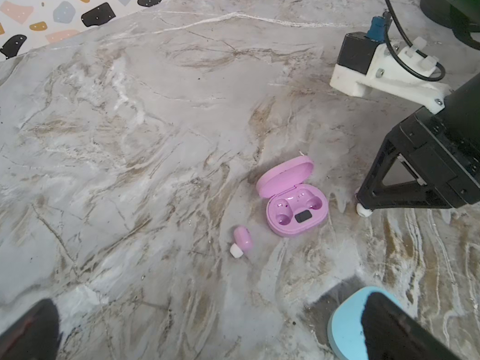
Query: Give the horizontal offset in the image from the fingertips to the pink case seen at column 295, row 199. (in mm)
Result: Right: 84 mm
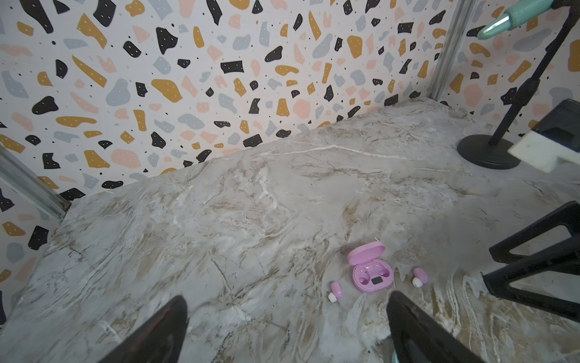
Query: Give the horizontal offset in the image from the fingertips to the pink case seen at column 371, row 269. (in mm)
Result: Right: 131 mm
